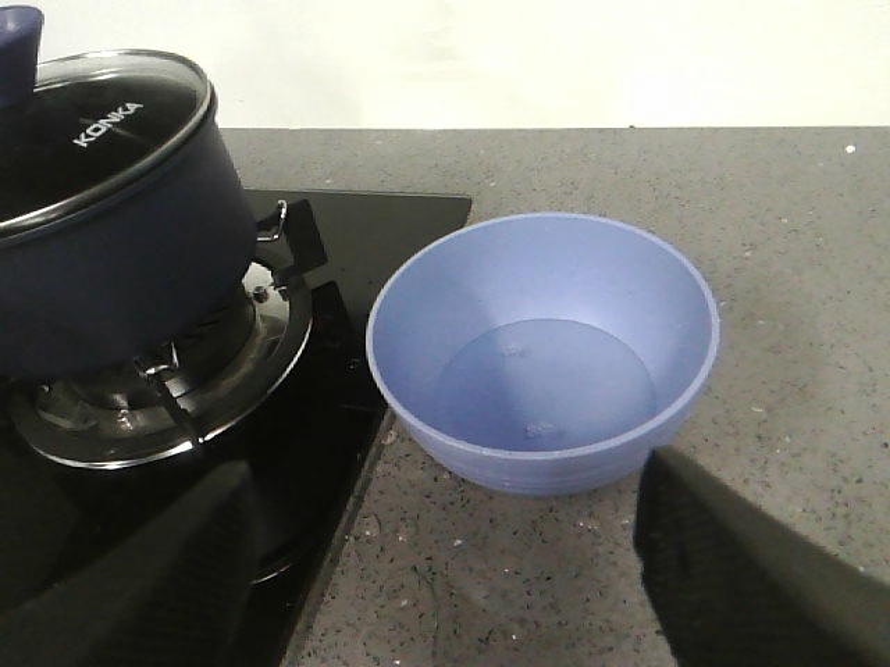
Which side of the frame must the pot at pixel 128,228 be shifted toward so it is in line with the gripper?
right
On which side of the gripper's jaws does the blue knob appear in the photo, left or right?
left
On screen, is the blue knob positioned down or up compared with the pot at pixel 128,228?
up
